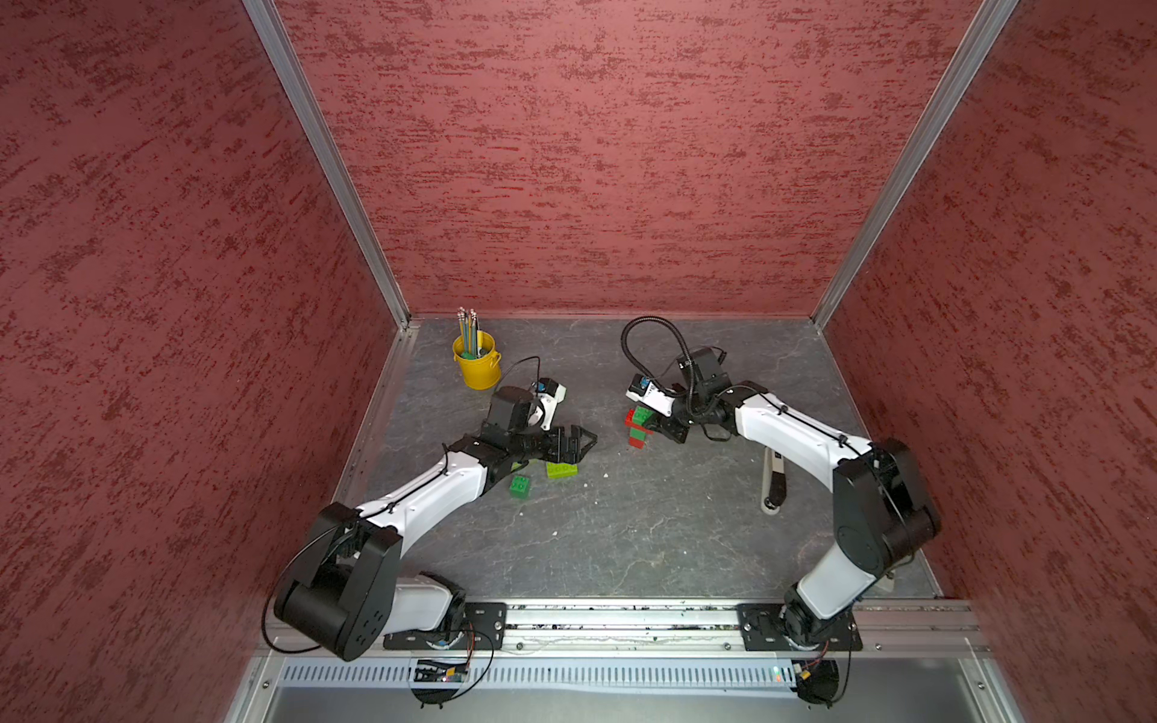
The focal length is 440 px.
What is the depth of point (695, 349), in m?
1.167
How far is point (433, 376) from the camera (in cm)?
110.1
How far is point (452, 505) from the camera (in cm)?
56.4
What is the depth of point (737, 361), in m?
1.143
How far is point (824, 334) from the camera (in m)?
1.265
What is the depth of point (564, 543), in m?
0.848
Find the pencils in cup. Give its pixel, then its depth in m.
(469, 332), 1.008 m
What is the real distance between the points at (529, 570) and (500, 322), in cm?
65.9
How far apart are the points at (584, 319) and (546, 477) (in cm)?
48.3
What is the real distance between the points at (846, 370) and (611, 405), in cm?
64.0
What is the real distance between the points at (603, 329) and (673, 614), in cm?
69.7
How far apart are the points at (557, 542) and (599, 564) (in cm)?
9.1
